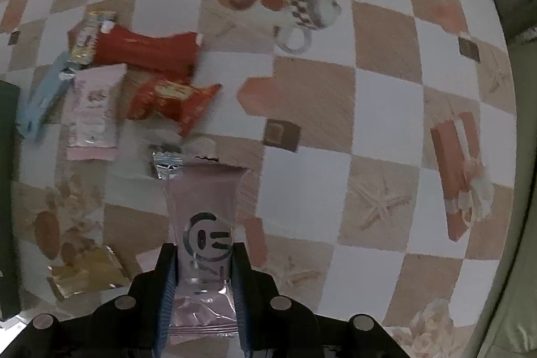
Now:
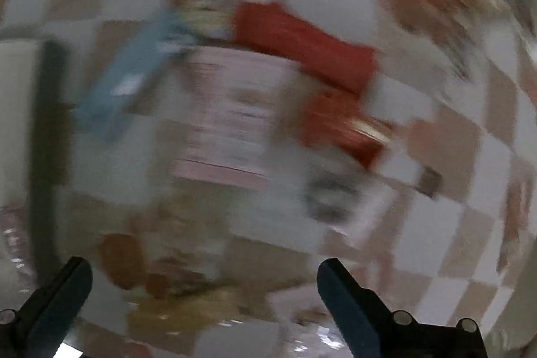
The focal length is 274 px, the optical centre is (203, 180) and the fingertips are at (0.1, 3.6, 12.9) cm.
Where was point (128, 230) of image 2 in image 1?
[50, 208]
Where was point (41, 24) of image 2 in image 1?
[7, 73]
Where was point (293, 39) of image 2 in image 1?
[123, 48]
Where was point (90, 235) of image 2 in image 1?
[30, 215]
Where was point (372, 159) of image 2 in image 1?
[187, 120]
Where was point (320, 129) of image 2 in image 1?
[141, 105]
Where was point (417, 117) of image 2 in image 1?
[252, 76]
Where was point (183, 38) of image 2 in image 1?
[72, 68]
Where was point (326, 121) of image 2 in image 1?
[142, 98]
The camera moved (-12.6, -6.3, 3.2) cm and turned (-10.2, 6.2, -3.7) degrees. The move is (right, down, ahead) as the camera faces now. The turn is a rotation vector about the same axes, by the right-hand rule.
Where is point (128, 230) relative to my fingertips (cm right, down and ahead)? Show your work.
Match in image 1: (50, 208)
Lens distortion: too large to triangulate
Estimated depth ≈ 19.3 cm
Right of the camera ≈ -5.5 cm
Down from the camera ≈ 3.7 cm
From the fingertips = (right, down, depth) − fingertips = (-5.5, 3.7, 19.3) − (0.1, 3.6, 12.9) = (-5.6, 0.1, 6.4) cm
Between the fingers? no
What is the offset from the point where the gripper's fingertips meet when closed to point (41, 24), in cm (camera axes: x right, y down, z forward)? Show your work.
Match in image 1: (7, 73)
Lens distortion: too large to triangulate
Estimated depth ≈ 16.9 cm
Right of the camera ≈ -13.3 cm
Down from the camera ≈ -12.9 cm
From the fingertips = (right, down, depth) − fingertips = (-13.3, -12.9, 16.9) − (0.1, 3.6, 12.9) = (-13.4, -16.5, 4.0) cm
Between the fingers? no
